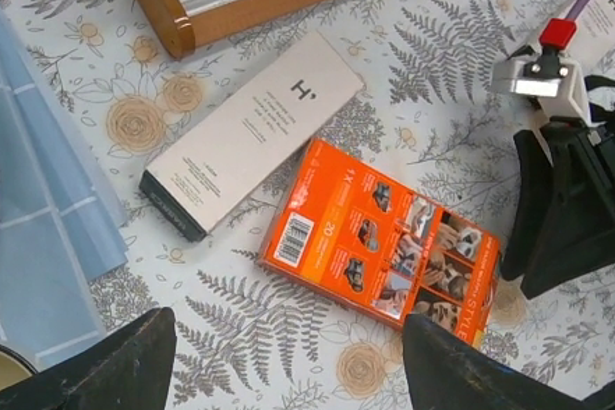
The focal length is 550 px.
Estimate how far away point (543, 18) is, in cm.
51.8
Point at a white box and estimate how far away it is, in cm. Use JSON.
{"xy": [241, 141], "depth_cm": 36.1}
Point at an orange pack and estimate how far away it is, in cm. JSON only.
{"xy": [353, 234], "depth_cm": 39.1}
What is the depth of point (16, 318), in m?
0.330
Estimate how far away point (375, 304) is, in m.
0.390
